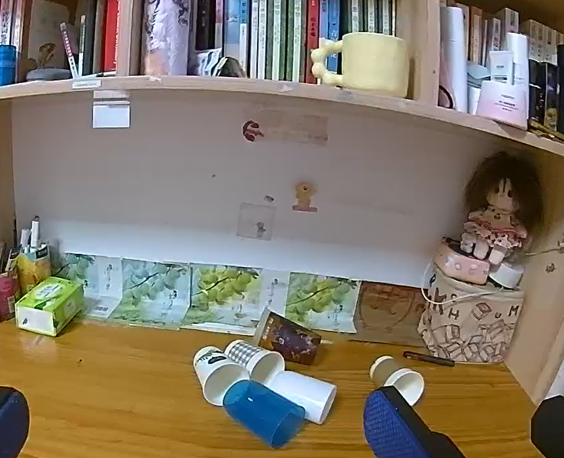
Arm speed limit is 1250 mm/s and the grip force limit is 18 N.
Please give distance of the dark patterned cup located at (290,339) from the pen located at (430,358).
30.6 cm
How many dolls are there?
One
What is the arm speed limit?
1250 mm/s
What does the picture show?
A wooden desk with several cups lying on their sides, a tissue box on the left, a doll on the right and a shelf of books above.
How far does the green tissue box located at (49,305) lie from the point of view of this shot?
63.4 cm
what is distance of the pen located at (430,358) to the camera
74.1 cm
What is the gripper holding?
Nothing
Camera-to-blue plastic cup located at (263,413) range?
47.7 cm
